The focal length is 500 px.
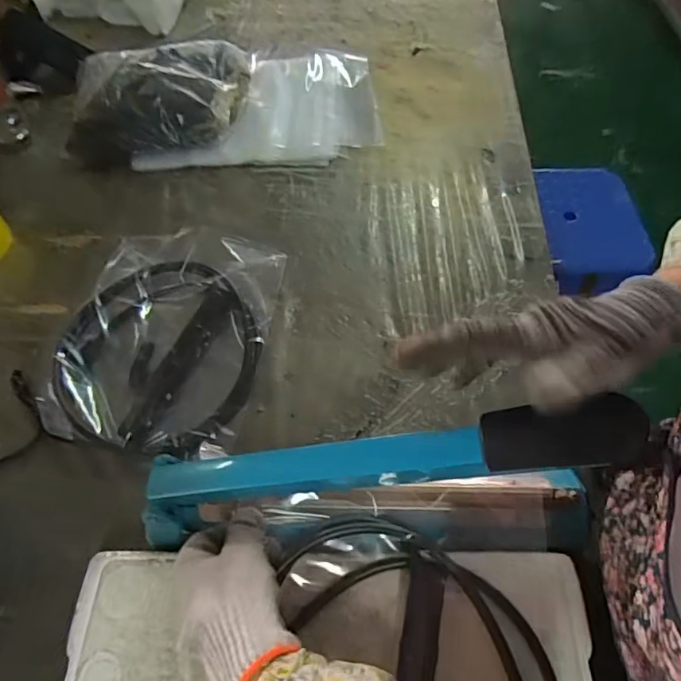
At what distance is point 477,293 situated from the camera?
2.094ft

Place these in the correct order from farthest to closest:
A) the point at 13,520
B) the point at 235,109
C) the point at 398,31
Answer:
the point at 398,31
the point at 235,109
the point at 13,520

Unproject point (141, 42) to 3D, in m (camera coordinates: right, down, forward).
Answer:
(-0.375, -0.562, 0.988)

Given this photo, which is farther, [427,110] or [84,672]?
[427,110]

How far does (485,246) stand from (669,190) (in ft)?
5.48

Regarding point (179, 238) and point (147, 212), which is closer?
point (179, 238)

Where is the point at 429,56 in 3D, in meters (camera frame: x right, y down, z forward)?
(0.165, -0.526, 0.946)

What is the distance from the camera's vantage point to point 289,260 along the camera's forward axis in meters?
0.67

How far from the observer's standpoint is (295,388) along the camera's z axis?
57.4 cm

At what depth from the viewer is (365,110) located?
0.86 metres

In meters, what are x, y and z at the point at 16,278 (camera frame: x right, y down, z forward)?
(-0.419, -0.080, 0.675)

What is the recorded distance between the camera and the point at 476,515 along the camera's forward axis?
1.363ft

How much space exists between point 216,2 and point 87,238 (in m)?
0.66

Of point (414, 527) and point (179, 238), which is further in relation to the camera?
point (179, 238)

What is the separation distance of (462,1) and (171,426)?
40.74 inches

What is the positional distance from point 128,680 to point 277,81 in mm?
858

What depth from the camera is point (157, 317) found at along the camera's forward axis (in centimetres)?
62.1

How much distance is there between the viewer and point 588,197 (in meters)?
1.03

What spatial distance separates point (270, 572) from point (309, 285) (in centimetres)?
39.1

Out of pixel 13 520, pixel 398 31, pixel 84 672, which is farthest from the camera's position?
pixel 398 31

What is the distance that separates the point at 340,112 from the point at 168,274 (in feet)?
1.34

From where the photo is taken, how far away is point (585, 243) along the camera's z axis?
0.97 metres

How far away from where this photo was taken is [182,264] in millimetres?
655
